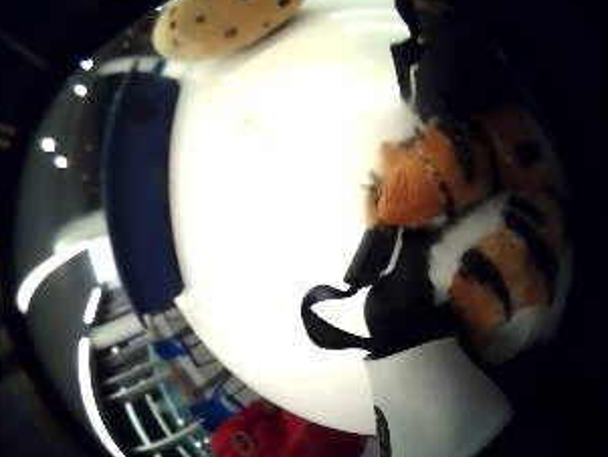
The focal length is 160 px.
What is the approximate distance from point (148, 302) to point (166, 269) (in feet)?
0.20

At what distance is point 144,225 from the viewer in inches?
5.36

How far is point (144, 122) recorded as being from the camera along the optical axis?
0.10 meters

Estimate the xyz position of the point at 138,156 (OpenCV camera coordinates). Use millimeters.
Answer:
(-198, -89, 111)

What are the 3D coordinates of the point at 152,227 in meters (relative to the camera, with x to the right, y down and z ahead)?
(-0.200, 0.001, 0.148)

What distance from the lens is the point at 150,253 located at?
14.8 centimetres

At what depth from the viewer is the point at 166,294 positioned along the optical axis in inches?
6.80

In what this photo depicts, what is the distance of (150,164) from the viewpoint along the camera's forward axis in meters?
0.13

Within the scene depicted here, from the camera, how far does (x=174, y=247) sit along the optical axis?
0.18 meters

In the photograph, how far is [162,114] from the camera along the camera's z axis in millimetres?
122

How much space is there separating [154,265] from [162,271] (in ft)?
0.06

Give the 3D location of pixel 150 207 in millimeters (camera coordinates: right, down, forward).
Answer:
(-198, -27, 142)

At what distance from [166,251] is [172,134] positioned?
17.2 centimetres

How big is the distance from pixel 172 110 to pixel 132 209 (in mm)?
153

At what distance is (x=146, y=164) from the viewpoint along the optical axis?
12.4 cm

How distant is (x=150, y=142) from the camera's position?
121 mm
